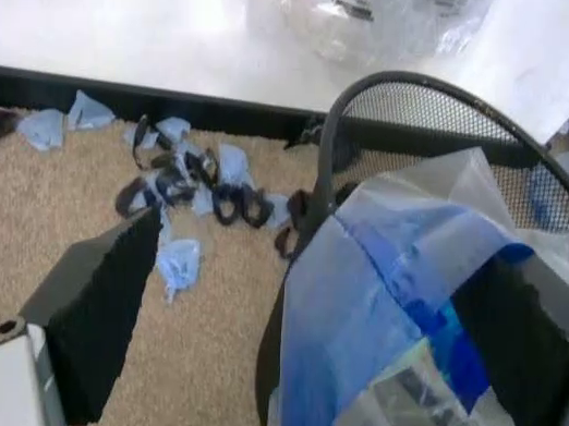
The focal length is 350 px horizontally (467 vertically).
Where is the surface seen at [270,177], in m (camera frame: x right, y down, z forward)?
(-0.022, -0.042, 0.563)

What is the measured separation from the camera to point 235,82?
0.53 m

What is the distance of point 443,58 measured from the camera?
1.848 feet

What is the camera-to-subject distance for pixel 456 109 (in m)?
0.32

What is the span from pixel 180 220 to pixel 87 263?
0.40 m

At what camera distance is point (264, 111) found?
0.56m

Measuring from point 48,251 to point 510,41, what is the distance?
2.297 ft

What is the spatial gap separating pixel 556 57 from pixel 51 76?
2.566 ft

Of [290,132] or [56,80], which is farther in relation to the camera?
[290,132]

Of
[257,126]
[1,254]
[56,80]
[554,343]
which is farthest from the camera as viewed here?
[257,126]

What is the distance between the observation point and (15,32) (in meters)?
0.42

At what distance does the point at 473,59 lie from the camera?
0.58 m

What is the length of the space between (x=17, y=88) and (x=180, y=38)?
0.23 meters

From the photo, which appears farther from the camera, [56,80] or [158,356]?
[56,80]

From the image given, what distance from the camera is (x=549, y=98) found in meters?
0.68

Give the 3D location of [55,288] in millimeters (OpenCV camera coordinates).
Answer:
(-54, 13, 80)

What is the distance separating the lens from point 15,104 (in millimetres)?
469

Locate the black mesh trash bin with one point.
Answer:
(427, 111)
